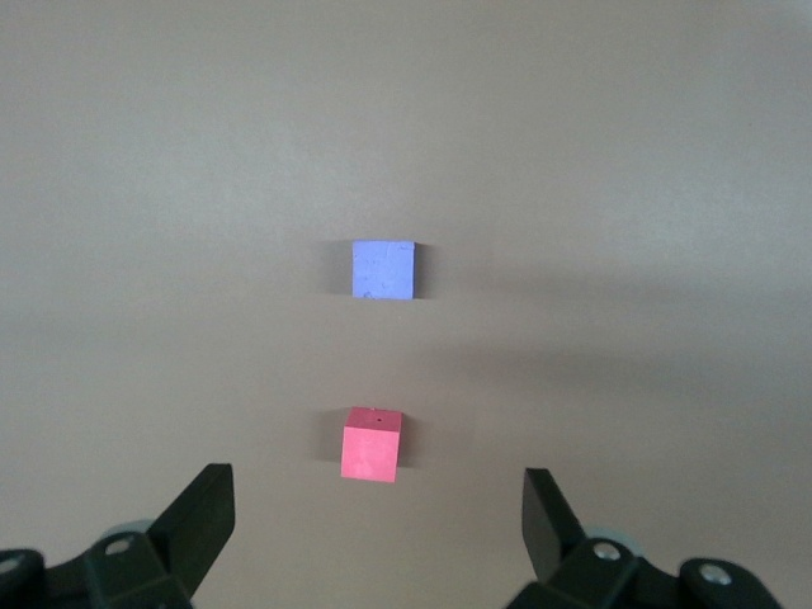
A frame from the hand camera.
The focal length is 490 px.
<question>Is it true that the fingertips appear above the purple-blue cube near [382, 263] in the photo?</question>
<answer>No</answer>
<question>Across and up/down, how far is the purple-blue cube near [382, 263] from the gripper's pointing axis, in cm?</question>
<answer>left 1.8 / up 8.0</answer>
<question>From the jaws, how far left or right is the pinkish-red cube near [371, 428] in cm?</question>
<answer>left 3.2</answer>
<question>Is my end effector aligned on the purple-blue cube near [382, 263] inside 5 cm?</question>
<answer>No</answer>
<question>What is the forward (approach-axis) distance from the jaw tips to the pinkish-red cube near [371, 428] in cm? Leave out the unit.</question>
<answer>35.9</answer>
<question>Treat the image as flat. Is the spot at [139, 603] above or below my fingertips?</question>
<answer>Below</answer>
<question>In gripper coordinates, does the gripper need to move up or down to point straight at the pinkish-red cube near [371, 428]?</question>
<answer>down</answer>
